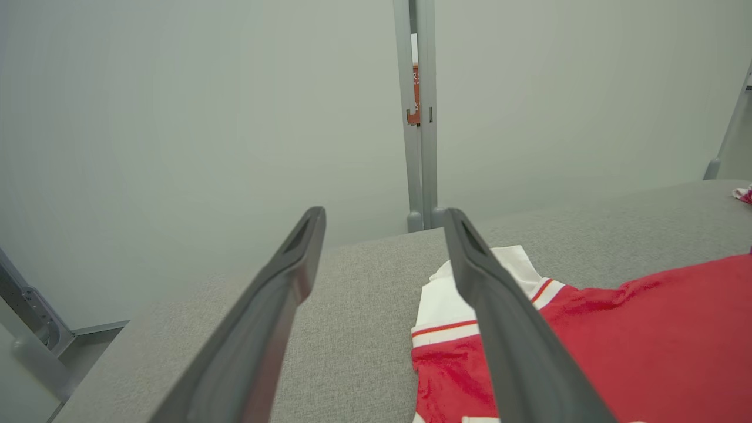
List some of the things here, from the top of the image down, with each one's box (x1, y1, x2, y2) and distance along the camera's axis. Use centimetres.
- white partition panel: [435, 0, 752, 219], 68.8 cm
- white partition panel: [0, 0, 409, 329], 59.1 cm
- red and white garment: [412, 246, 752, 423], 22.2 cm

